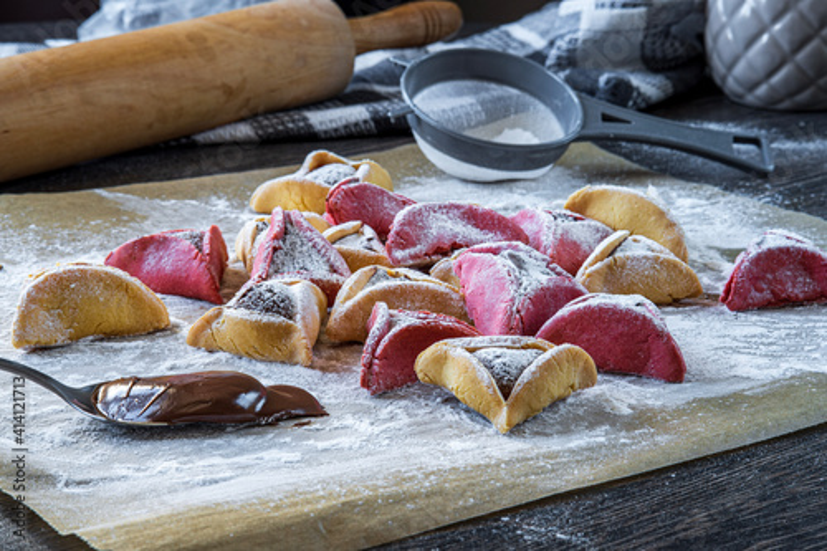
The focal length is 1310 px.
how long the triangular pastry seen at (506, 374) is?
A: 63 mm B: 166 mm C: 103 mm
A
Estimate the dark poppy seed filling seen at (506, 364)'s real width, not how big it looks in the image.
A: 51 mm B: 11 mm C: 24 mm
C
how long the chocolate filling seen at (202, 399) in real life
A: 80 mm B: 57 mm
A
